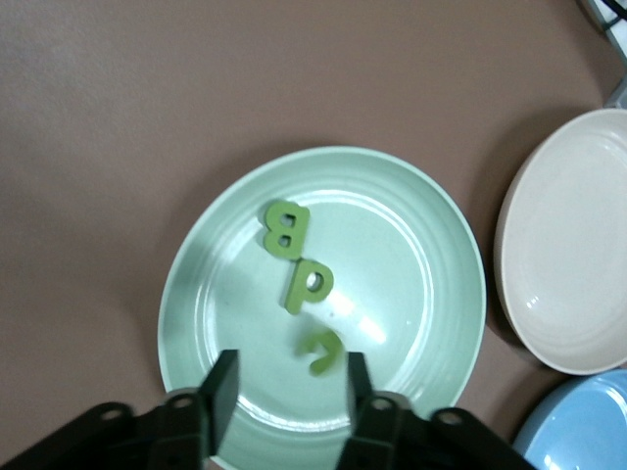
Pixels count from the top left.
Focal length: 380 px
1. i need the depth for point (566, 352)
approx. 29.6 cm
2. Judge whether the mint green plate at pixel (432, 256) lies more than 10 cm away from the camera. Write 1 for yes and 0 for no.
1
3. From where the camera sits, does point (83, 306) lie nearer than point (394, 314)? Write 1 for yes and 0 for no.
1
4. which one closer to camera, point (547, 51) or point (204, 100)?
point (204, 100)
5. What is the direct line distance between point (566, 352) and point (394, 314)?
approx. 15.9 cm
